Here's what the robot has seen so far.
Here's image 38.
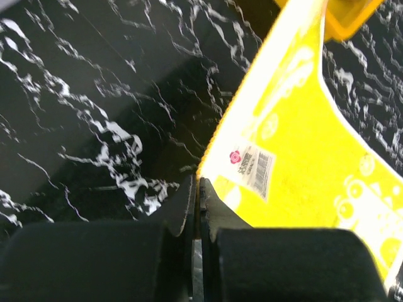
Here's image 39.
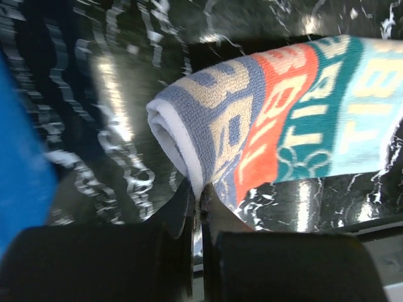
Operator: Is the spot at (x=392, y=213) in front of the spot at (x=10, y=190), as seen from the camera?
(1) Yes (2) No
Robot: 2
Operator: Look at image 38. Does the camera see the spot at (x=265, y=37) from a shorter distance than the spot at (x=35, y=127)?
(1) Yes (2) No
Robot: 2
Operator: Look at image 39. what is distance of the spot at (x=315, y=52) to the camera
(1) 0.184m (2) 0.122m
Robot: 1
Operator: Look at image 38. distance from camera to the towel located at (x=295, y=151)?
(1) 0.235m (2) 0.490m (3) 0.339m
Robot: 3
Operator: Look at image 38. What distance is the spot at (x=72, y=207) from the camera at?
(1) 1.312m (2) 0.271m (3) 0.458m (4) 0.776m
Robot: 2
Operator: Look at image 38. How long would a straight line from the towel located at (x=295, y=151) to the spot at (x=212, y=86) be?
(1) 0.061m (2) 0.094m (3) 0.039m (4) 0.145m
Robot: 4
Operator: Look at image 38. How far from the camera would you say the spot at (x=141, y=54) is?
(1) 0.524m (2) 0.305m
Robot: 2
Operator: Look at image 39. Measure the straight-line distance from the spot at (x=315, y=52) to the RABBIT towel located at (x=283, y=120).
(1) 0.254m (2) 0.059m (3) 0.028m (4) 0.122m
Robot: 2
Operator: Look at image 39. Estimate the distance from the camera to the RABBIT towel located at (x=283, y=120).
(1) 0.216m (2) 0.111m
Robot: 1
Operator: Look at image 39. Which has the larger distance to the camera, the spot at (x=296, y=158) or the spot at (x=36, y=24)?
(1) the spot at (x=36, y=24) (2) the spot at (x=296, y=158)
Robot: 2
